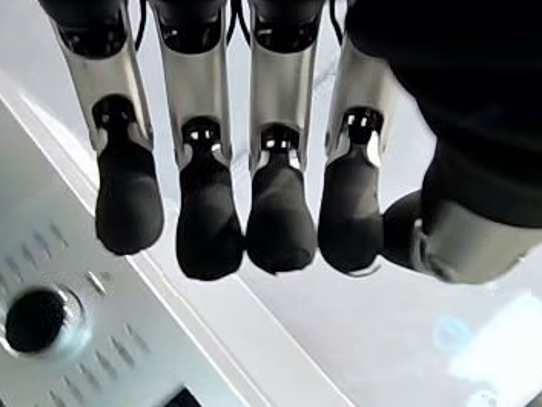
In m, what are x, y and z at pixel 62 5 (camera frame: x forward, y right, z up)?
(0.086, -0.039, 0.037)

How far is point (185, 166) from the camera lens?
141 millimetres

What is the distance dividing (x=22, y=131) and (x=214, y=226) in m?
0.34

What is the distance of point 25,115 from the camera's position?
0.40 meters

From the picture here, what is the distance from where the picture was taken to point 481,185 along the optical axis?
8.2 cm

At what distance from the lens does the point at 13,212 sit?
373 mm

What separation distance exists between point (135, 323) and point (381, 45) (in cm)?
31.2

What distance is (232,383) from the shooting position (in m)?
0.33

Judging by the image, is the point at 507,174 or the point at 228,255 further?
the point at 228,255

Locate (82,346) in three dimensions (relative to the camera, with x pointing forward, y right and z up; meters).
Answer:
(0.336, -0.137, -0.103)

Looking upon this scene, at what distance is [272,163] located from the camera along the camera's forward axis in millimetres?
140

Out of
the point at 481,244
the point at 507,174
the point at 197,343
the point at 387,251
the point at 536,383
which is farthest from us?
the point at 536,383

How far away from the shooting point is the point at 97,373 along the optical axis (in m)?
0.33

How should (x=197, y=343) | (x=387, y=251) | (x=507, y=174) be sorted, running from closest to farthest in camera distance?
(x=507, y=174) < (x=387, y=251) < (x=197, y=343)

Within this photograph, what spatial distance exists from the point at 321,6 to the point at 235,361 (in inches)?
12.14

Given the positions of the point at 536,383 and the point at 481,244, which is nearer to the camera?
the point at 481,244

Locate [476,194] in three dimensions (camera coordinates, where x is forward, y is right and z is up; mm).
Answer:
(85, 35, 2)

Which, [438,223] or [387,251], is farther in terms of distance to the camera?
[387,251]

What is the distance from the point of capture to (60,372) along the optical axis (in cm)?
33.1

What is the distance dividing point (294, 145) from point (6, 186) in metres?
0.33

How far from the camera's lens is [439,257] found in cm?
10.9

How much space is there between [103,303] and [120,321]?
19 millimetres

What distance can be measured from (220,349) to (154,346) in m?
0.05
